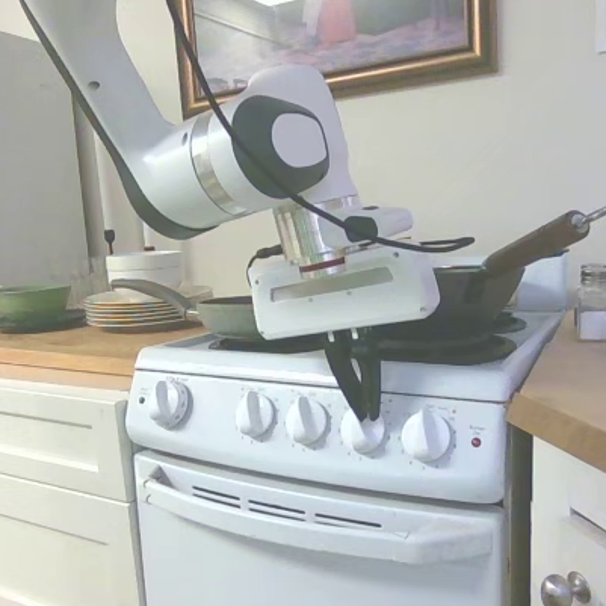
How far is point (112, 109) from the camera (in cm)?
50.3
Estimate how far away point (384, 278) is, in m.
0.558
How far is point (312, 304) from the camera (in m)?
0.602
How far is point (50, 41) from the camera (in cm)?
47.0
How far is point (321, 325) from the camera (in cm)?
60.3
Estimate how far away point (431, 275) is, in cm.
55.7
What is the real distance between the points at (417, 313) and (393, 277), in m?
0.040
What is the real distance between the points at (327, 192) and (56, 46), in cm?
24.8
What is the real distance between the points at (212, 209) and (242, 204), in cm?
3.0
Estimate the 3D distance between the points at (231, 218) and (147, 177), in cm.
8.0
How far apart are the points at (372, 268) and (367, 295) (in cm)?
2.6
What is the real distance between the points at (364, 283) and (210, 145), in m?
0.190
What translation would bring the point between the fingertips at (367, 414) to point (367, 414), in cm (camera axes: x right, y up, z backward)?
-0.1, 0.2, 1.3
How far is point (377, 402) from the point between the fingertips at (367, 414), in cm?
1.6
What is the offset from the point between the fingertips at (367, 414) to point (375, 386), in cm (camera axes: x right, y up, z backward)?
0.7, 3.1, 0.8
